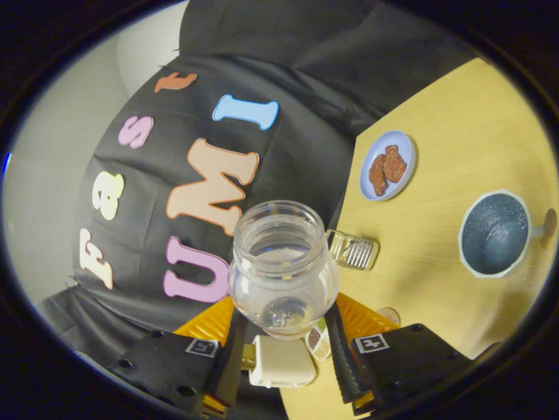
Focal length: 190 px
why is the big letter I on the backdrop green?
It isn't green, the letter I is light blue.
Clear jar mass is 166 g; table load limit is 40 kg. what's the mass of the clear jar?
The clear jar's mass is 166 g.
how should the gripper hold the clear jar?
Grip it gently and evenly on both sides and keep it upright, since it may be breakable.
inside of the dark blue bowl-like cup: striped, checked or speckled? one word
Speckled
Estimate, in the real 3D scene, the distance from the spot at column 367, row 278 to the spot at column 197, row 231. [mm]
approx. 588 mm
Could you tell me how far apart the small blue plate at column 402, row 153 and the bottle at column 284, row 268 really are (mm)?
approx. 438 mm
